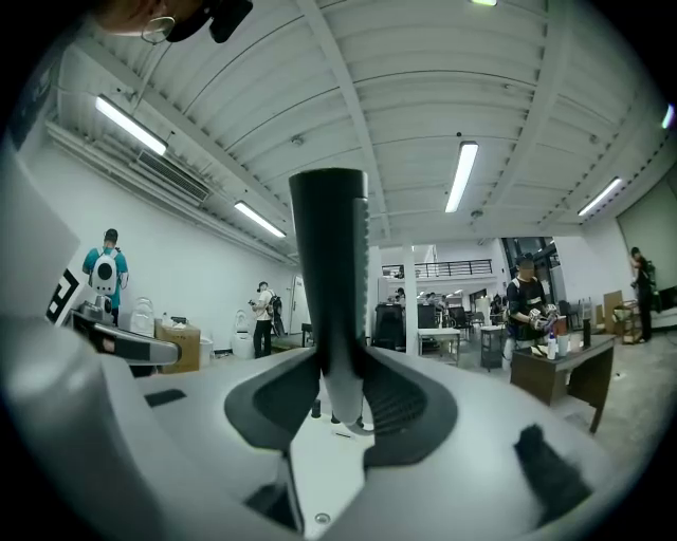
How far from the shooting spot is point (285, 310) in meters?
5.026

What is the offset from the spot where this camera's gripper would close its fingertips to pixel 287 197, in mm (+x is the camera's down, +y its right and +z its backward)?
(-1322, -921, -2459)

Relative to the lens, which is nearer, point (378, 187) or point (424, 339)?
point (378, 187)

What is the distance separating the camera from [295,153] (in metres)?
1.736

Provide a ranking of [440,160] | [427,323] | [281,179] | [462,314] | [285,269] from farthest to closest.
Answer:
[285,269], [462,314], [427,323], [281,179], [440,160]

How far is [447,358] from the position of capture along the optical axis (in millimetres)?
2403

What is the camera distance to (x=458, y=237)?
117.63 inches

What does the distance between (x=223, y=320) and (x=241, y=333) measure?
0.504m

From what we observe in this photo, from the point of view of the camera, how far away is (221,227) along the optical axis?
2.951 meters

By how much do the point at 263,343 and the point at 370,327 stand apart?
2.453 metres

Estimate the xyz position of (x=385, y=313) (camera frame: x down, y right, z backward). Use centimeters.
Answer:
(81.5, 84.3, -289.2)

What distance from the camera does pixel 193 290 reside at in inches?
99.47

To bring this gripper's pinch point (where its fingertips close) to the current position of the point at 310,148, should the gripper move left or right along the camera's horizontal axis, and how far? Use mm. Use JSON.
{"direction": "left", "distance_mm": 363}

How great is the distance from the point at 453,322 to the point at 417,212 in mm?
2813

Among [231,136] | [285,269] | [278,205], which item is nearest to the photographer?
[231,136]

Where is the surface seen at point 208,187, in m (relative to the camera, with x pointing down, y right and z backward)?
(-1.372, -2.187, -2.041)

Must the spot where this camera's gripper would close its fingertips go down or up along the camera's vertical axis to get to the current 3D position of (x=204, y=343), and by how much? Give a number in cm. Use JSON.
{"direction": "down", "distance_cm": 119.3}

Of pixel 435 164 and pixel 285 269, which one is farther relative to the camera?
pixel 285 269

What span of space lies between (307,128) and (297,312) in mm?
5242

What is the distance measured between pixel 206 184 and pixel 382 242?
3612mm

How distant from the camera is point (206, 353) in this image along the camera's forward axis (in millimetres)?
2094

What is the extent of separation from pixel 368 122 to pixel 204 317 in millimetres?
4248

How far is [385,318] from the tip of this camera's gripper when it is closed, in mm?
3013

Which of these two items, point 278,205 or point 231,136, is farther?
point 278,205

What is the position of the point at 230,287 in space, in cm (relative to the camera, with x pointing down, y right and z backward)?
(42.5, -260.8, -333.3)

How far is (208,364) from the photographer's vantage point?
2.116 meters

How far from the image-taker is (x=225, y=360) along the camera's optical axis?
2501 millimetres
